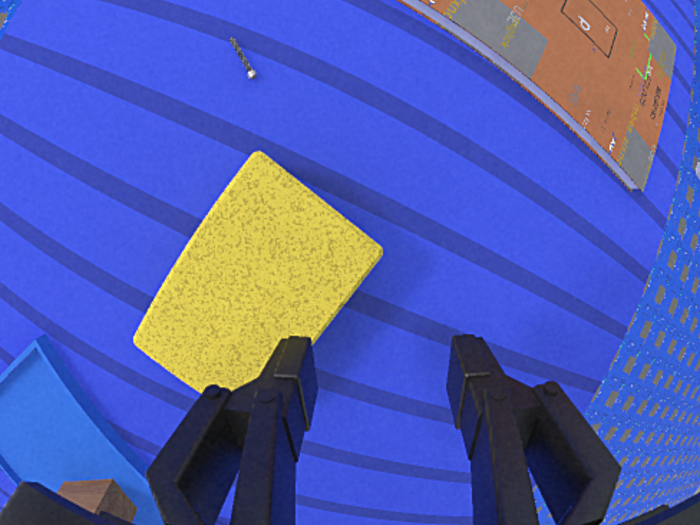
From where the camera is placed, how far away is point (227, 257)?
132 millimetres

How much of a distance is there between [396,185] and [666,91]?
0.24m

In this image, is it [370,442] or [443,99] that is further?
[370,442]

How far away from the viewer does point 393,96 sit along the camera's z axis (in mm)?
160

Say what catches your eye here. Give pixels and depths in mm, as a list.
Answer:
- sponge (254, 278): 134 mm
- bolt (243, 59): 145 mm
- tray (59, 433): 165 mm
- book (535, 17): 147 mm

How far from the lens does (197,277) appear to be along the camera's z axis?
13.1 cm

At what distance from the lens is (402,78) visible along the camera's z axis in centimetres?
15.9

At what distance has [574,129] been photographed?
173 mm

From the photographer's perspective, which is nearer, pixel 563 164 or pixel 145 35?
pixel 145 35

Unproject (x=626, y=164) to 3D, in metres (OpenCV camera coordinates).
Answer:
(0.178, -0.063, 0.171)

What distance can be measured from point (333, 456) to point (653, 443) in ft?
7.58

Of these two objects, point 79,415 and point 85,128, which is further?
point 79,415

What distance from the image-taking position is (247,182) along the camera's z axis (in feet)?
0.42

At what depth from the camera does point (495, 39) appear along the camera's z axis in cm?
14.8

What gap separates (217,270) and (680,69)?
39.5 centimetres

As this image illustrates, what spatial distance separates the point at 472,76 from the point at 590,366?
21.7 cm

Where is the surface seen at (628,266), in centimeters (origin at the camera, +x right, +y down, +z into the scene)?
(20.3, 0.5, 19.8)

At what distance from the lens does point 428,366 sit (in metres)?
0.19
